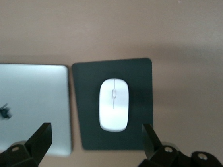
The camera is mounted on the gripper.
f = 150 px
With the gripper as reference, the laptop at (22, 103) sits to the left.
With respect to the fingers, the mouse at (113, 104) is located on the right.
